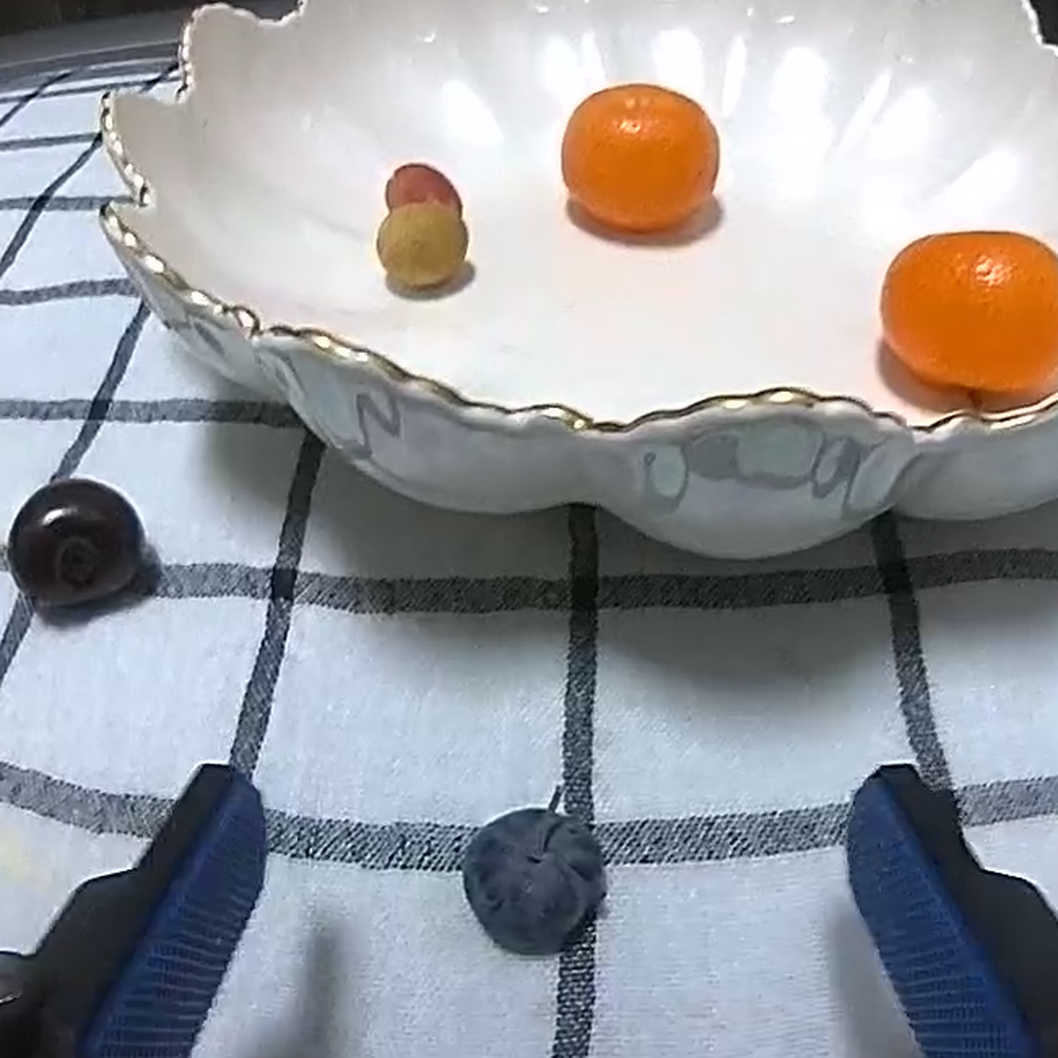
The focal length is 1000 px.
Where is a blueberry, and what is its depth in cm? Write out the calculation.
Position in the image: (529, 863)
Edges: (464, 890), (603, 874)
Span in pixels = √((603 − 464)² + (890 − 874)²) = 140 px
Physical span ≈ 2.1 cm
Distance = focal length × physical span / span in pixels = 1000 × 2.1 / 140 = 15.0 cm
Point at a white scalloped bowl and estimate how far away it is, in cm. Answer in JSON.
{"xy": [754, 437], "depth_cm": 12.8}
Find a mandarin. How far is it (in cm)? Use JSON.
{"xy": [971, 306], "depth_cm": 20.0}
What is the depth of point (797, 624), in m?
0.186
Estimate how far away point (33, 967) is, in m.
0.072
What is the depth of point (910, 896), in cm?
9.6
